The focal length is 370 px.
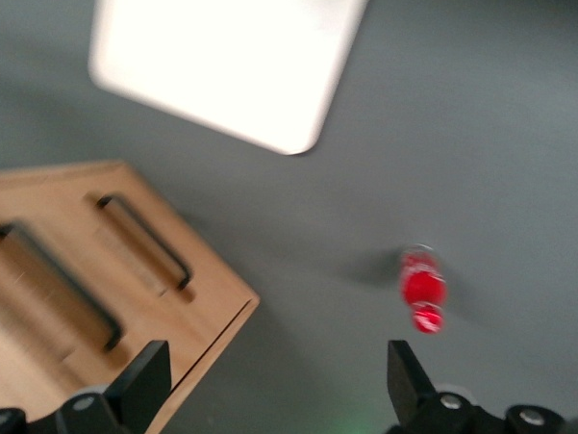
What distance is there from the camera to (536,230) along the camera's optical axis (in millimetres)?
504

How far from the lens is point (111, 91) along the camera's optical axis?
0.61 m

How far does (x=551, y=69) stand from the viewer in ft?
1.49

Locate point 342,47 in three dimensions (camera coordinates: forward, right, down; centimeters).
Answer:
(50.8, 7.4, -23.3)

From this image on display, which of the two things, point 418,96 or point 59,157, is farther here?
point 59,157

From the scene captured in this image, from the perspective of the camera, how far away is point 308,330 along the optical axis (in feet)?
2.07

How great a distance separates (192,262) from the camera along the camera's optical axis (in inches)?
22.58

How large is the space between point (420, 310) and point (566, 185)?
27.3 cm

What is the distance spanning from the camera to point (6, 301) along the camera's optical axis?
0.34 metres

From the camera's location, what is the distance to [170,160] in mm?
614

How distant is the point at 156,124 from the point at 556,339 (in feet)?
2.29

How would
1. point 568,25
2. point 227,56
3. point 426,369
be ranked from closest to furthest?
1. point 568,25
2. point 227,56
3. point 426,369

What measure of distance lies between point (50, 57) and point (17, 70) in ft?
0.24

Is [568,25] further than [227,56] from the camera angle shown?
No

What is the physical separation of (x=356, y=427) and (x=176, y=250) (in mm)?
448

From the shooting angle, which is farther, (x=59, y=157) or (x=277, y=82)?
(x=59, y=157)

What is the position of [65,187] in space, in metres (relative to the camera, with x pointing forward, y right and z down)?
(0.495, -0.296, -0.040)

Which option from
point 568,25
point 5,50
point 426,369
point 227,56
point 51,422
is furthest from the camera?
point 5,50

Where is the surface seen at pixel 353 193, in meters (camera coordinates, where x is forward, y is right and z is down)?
(0.555, 0.097, -0.035)

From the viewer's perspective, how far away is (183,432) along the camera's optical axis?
2.495 feet

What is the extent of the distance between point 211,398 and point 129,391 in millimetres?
692

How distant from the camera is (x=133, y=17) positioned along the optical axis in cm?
56.9

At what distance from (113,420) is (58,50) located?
0.70 m
